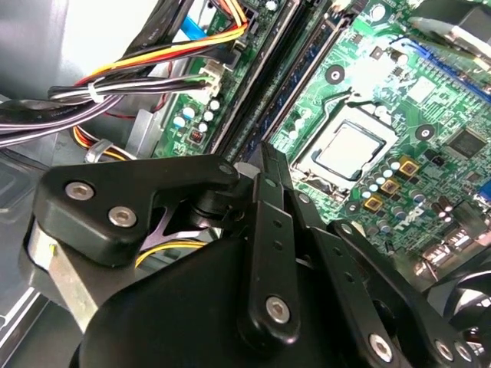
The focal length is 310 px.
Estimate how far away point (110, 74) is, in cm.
14.6
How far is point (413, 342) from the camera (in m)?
0.085
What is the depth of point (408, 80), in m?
0.185
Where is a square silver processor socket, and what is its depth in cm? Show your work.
Position in the image: (350, 142)
Edges: (318, 179), (373, 115)
Span in the image = √((373 - 318)² + (179 - 115)²) = 84 px
Real span ≈ 5.8 cm
Depth = focal length · real span / span in the image = 310 · 5.8 / 84 = 21.4 cm
